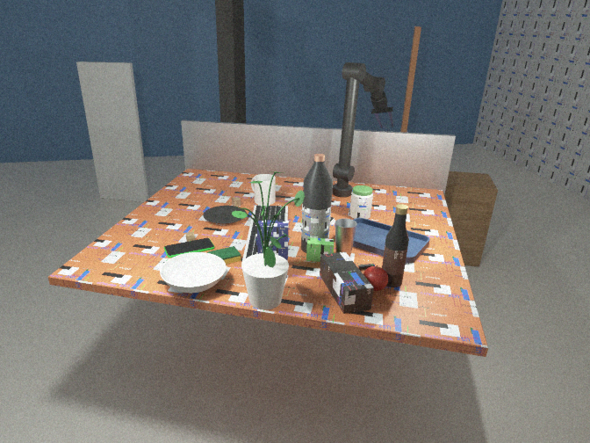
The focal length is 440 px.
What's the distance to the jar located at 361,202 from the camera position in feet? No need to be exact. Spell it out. five feet
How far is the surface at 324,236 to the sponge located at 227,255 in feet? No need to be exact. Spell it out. one foot
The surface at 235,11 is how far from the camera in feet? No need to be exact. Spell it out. eight feet
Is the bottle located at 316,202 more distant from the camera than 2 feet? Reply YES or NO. YES
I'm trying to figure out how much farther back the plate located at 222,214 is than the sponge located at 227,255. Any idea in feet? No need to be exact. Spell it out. one foot
